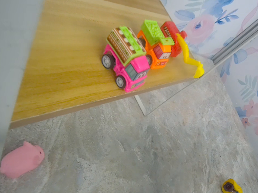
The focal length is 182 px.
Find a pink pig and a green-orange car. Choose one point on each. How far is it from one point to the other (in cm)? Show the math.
Pink pig: at (21, 159), depth: about 21.8 cm
Green-orange car: at (154, 45), depth: about 21.1 cm
Offset in the image plane: about 20.3 cm
Depth offset = 21.8 - 21.1 = 0.7 cm
Straight-line distance = sqrt(offset in the image plane^2 + depth offset^2) = sqrt(20.3^2 + 0.7^2) = 20.3 cm
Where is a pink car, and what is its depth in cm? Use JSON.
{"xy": [126, 61], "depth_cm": 16.2}
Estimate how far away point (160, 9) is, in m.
0.33
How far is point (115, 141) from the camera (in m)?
0.34
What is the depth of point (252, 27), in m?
0.77
